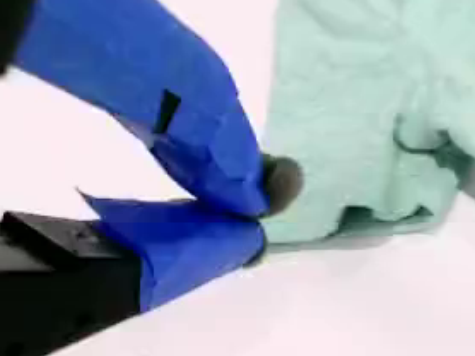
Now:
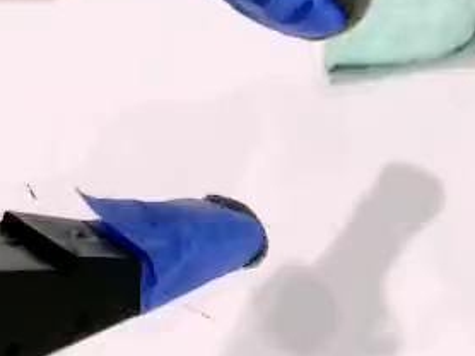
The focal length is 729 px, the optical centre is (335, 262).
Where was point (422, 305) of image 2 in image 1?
[326, 342]
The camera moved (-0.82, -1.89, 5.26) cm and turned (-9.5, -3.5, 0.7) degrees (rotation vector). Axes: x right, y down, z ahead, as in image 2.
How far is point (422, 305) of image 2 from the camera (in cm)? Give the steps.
In image 1: (326, 342)
Lens distortion: too large to triangulate
Estimated depth ≈ 15.1 cm
